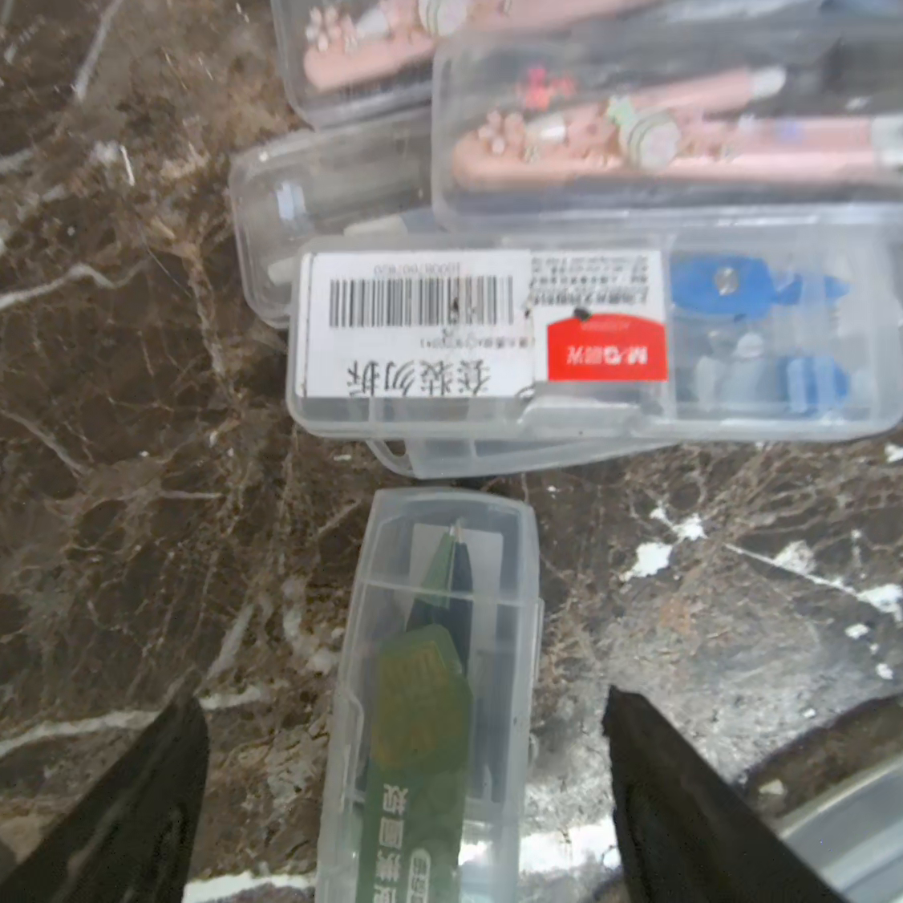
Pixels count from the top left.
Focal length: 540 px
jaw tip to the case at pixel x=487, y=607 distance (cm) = 4.7
